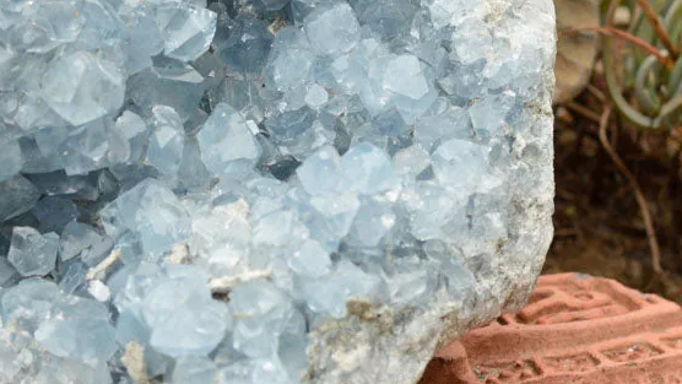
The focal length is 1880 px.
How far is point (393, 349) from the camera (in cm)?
33.3
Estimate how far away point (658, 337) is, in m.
0.393
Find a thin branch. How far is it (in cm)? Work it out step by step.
Pixel: (637, 192)
Endpoints: (604, 109), (664, 272)
Span in pixels = sqrt((664 - 604)^2 + (272 - 109)^2) = 174 px
Physical span ≈ 4.5 cm
Distance from the camera = focal length * physical span / span in pixels = 1880 * 4.5 / 174 = 48.6 cm
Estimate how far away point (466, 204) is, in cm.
33.9
